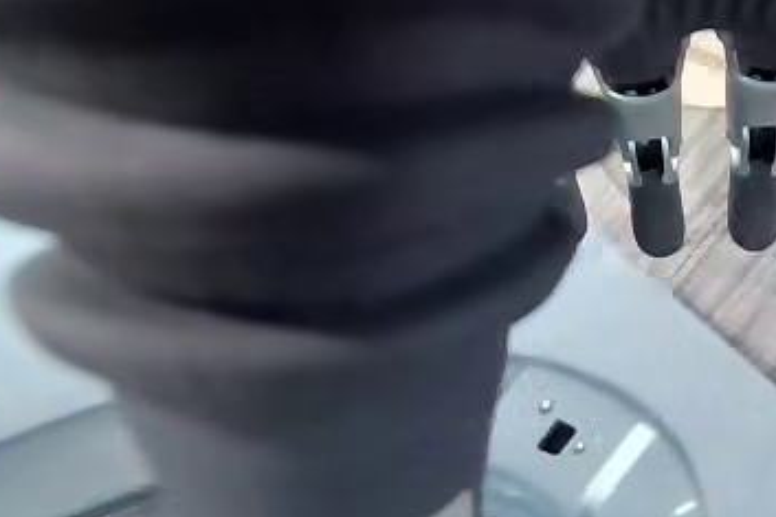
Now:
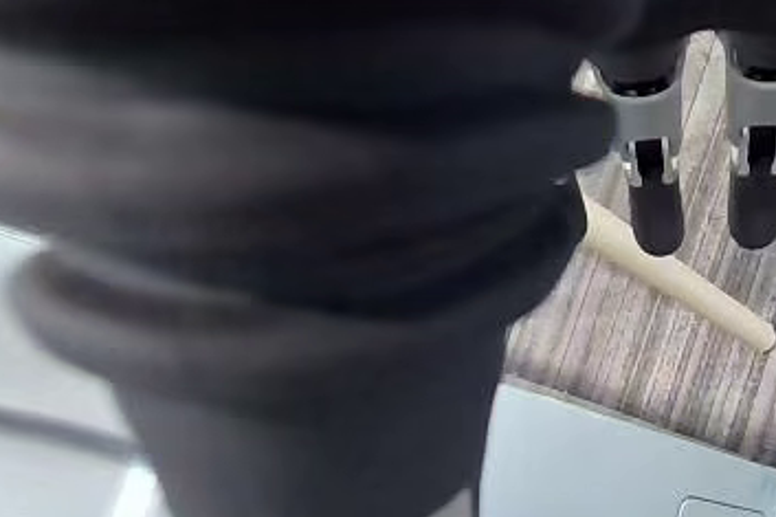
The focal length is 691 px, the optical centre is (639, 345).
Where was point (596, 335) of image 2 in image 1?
[766, 311]
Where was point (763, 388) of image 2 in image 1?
out of view
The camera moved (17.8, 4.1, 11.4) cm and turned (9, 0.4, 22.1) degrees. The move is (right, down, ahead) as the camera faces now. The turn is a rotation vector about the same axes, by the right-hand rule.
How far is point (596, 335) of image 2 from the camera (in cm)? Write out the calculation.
Same point in image 1: (766, 311)
Lens distortion: small
Without the rotation = (766, 311) rotated by (-9, -0.4, -22.1) degrees = (760, 373)
Parallax in x = 760 - 596 = 164 px
Pixels from centre = 760 - 639 = 121 px
Depth = (focal length * move right - pixels from centre * move ahead) / parallax = (691 * 17.8 - 121 * 11.4) / 164 = (12299.8 - 1379.4) / 164 = 10920.4 / 164 = 66.6 cm
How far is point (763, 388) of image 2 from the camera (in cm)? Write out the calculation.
Same point in image 1: out of view, so can't triangulate
Estimated depth: about 52.3 cm
